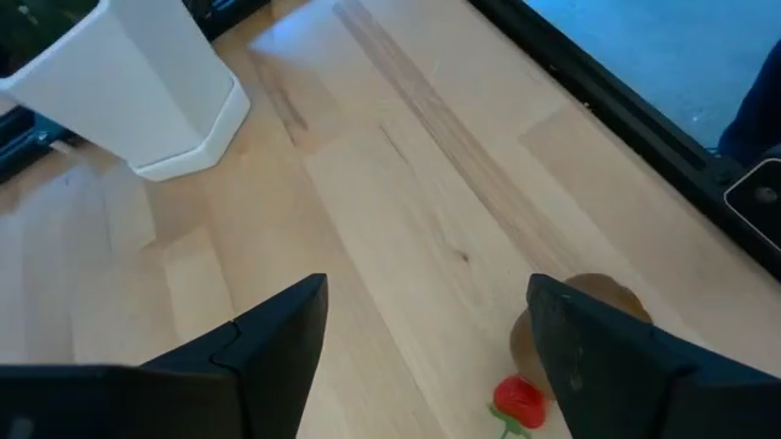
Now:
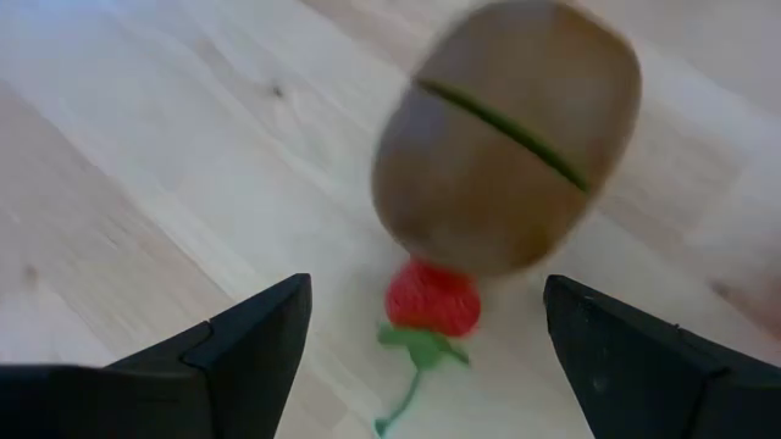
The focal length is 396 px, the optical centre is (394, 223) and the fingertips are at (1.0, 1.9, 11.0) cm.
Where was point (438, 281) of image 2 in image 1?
[527, 391]
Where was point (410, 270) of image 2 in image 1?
[514, 379]
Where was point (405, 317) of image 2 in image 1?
[503, 406]
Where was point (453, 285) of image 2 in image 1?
[534, 396]
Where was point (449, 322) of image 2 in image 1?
[529, 418]
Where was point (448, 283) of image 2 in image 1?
[532, 394]
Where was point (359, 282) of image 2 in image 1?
[481, 376]
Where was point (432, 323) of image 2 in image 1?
[517, 415]
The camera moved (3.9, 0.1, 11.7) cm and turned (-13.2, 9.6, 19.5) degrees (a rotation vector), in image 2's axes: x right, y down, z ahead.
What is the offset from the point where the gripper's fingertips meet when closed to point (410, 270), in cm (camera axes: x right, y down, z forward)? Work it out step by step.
Match in image 1: (514, 379)
Lens distortion: small
Without the rotation = (514, 379) rotated by (13.2, -9.6, -19.5) degrees = (467, 245)
Parallax in x = 467 - 410 = 57 px
Pixels from centre = 467 - 394 = 73 px
Depth = (focal length · move right - pixels from centre · move ahead) / parallax = (396 · 3.9 - 73 · 11.7) / 57 = (1544.4 - 854.1) / 57 = 690.3 / 57 = 12.1 cm
Right of the camera = (x - centre x) · depth / focal length = (410 - 394) · 12.1 / 396 = 0.5 cm
Down from the camera = (y - centre y) · depth / focal length = (270 - 223) · 12.1 / 396 = 1.4 cm
From the fingertips = (right, down, depth) - fingertips = (0.5, 1.4, 12.1) - (1.0, 1.9, 11.0) = (-0.5, -0.5, 1.1) cm
Is that point where the fingertips would close? maybe
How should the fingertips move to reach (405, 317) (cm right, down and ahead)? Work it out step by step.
Match in image 1: (503, 406)
Lens distortion: small
Without the rotation = (503, 406) rotated by (13.2, -9.6, -19.5) degrees = (465, 270)
Parallax in x = 465 - 405 = 60 px
Pixels from centre = 465 - 394 = 71 px
Depth = (focal length · move right - pixels from centre · move ahead) / parallax = (396 · 3.9 - 71 · 11.7) / 60 = (1544.4 - 830.7) / 60 = 713.7 / 60 = 11.9 cm
Right of the camera = (x - centre x) · depth / focal length = (405 - 394) · 11.9 / 396 = 0.3 cm
Down from the camera = (y - centre y) · depth / focal length = (317 - 223) · 11.9 / 396 = 2.8 cm
From the fingertips = (right, down, depth) - fingertips = (0.3, 2.8, 11.9) - (1.0, 1.9, 11.0) = (-0.7, 0.9, 0.9) cm
Is that point where the fingertips would close? maybe
